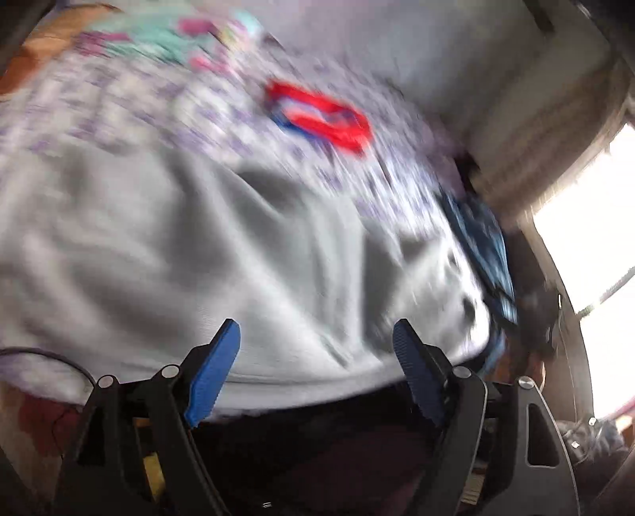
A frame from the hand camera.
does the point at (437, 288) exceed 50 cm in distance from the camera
nope

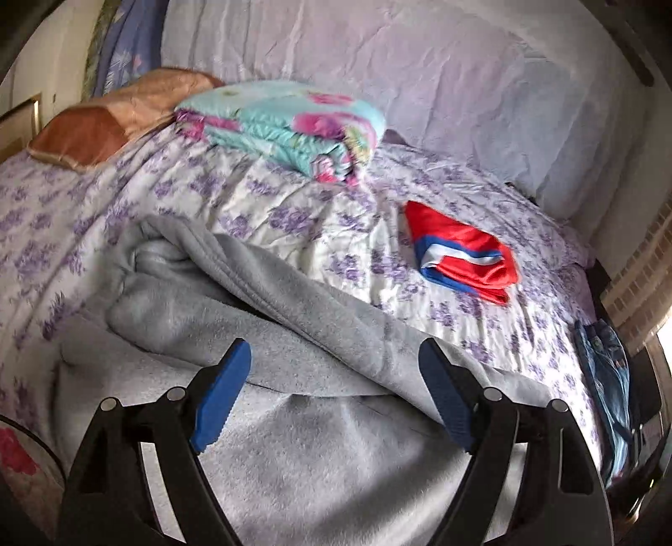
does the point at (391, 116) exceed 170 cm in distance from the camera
nope

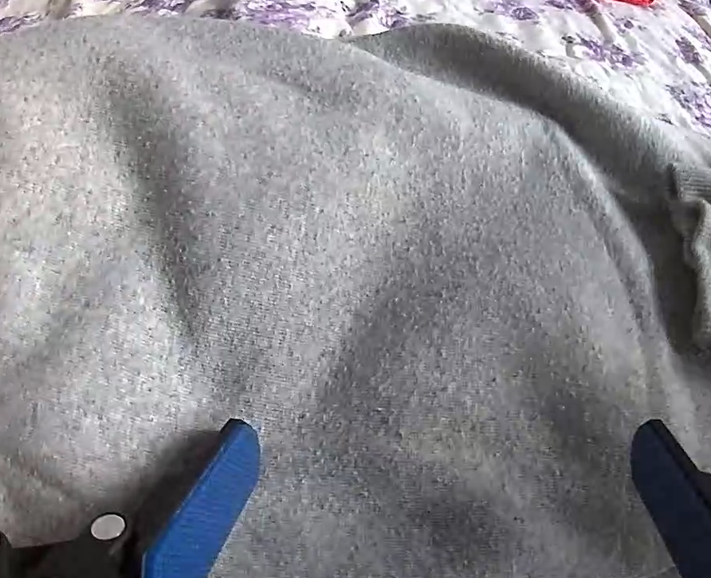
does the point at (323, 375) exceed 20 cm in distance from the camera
nope

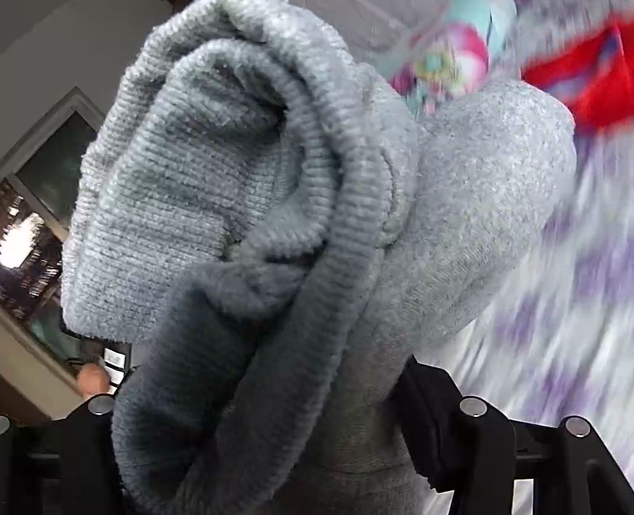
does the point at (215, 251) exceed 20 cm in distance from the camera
nope

